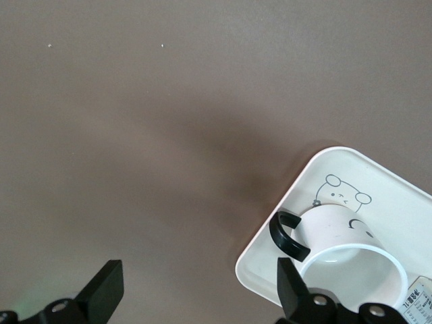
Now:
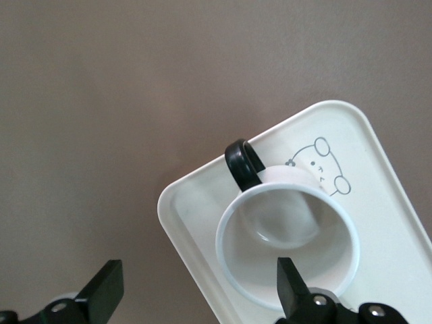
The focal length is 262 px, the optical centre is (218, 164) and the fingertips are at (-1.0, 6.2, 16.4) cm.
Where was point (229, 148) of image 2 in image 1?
[272, 231]
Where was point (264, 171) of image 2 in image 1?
[303, 223]
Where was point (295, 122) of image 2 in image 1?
[305, 174]
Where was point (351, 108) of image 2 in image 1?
[340, 148]
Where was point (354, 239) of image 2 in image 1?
[393, 261]
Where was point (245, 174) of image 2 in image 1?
[295, 249]
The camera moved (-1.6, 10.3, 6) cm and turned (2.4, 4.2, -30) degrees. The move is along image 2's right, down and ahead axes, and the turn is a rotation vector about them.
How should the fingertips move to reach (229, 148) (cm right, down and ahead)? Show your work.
Match in image 1: (272, 231)
Lens distortion: small
With the camera's turn undone = (272, 231) rotated by (-2.4, -4.2, 30) degrees = (210, 255)
Parallax in y = 255 - 148 = 107 px
Pixels from centre = 255 - 164 = 91 px
Depth = (focal length · move down - pixels from centre · move ahead) / parallax = (262 · 10.3 - 91 · 6) / 107 = (2698.6 - 546) / 107 = 2152.6 / 107 = 20.1 cm
Right of the camera = (x - centre x) · depth / focal length = (229 - 218) · 20.1 / 262 = 0.8 cm
Down from the camera = (y - centre y) · depth / focal length = (148 - 164) · 20.1 / 262 = -1.2 cm
From the fingertips = (right, down, depth) - fingertips = (0.8, -1.2, 20.1) - (-1.0, 6.2, 16.4) = (1.8, -7.4, 3.7) cm
Would the fingertips close on that exact spot? no
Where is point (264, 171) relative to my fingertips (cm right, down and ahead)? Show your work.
Match in image 1: (303, 223)
Lens distortion: small
With the camera's turn undone = (303, 223) rotated by (-2.4, -4.2, 30) degrees = (241, 263)
Parallax in y = 263 - 171 = 92 px
Pixels from centre = 263 - 164 = 99 px
Depth = (focal length · move down - pixels from centre · move ahead) / parallax = (262 · 10.3 - 99 · 6) / 92 = (2698.6 - 594) / 92 = 2104.6 / 92 = 22.9 cm
Right of the camera = (x - centre x) · depth / focal length = (264 - 218) · 22.9 / 262 = 4.0 cm
Down from the camera = (y - centre y) · depth / focal length = (171 - 164) · 22.9 / 262 = 0.6 cm
From the fingertips = (right, down, depth) - fingertips = (4.0, 0.6, 22.9) - (-1.0, 6.2, 16.4) = (5.0, -5.6, 6.5) cm
Would the fingertips close on that exact spot? no
